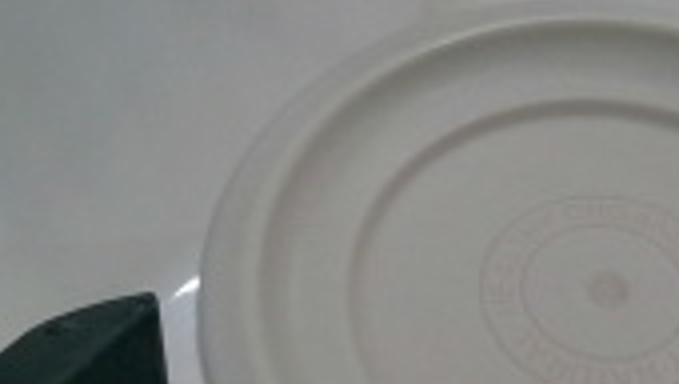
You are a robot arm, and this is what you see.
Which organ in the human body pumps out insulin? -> The pancreas
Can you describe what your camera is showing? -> A pale, round, lid-like object with raised rings and faint circular lettering sits against a plain light grey background, with a dark angular shape in the lower left corner.
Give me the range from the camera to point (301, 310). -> 8.5 cm
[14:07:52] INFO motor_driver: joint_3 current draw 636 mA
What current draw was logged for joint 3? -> 636 mA
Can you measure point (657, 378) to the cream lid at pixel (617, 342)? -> 0.5 cm
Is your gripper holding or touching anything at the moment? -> I can't tell for sure, as only a dark tip shows at the edge and no clear contact is visible.
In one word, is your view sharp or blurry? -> Blurry
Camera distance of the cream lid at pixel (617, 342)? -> 8.1 cm
